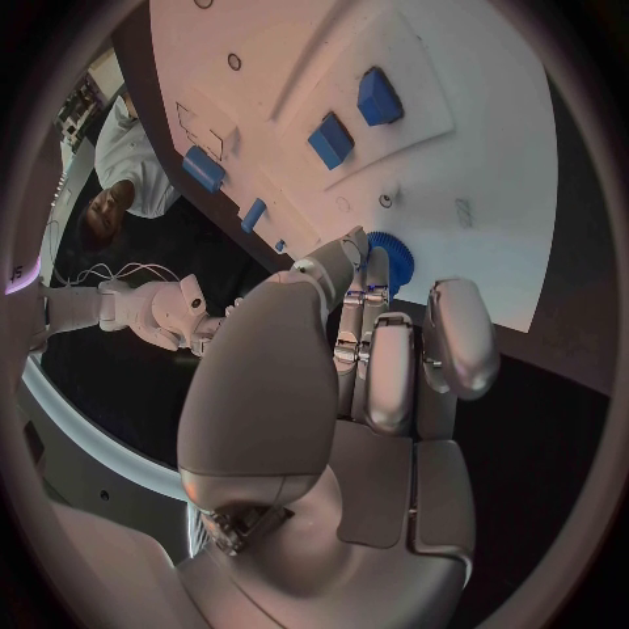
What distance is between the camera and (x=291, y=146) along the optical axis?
0.12m

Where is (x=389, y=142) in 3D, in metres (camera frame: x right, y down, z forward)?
(0.041, -0.077, 0.075)

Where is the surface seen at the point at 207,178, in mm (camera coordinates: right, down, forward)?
(-150, -151, 191)

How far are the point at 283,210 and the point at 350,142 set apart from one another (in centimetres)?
13.3

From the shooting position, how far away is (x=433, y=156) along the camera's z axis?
2.76 inches

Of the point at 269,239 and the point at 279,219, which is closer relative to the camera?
the point at 279,219

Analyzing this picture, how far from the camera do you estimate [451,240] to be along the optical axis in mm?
106

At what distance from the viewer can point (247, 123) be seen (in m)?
0.12

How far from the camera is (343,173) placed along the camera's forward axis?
11.5 centimetres

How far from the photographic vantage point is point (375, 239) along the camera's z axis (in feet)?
0.50

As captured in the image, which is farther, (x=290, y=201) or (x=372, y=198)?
(x=290, y=201)

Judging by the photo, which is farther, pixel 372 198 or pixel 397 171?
pixel 372 198

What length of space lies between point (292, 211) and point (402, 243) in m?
0.13

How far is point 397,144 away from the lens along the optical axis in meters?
0.07

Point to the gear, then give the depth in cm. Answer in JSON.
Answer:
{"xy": [401, 262], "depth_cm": 14.8}

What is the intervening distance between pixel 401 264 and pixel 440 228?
0.157ft

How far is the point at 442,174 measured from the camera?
75 mm

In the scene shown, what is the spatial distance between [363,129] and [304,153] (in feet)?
0.19
